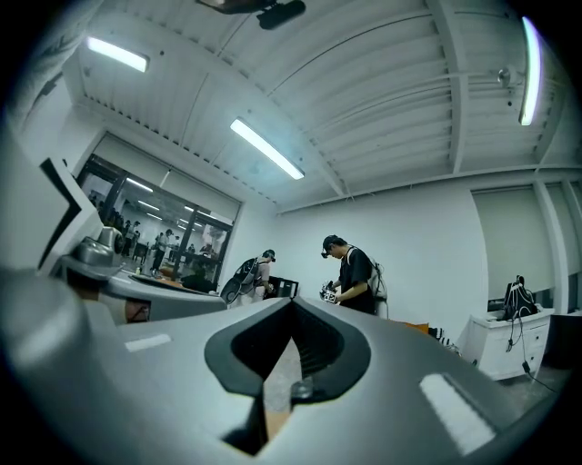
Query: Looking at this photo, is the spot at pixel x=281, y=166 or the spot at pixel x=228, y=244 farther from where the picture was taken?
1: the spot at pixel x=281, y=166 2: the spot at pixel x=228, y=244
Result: 2
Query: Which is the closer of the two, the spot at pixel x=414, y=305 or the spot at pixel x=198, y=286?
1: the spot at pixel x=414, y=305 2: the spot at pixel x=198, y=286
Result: 1
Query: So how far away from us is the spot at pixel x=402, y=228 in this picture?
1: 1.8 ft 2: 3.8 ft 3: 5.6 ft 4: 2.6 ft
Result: 3
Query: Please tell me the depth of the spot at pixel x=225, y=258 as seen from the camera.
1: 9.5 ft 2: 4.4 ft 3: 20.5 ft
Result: 1
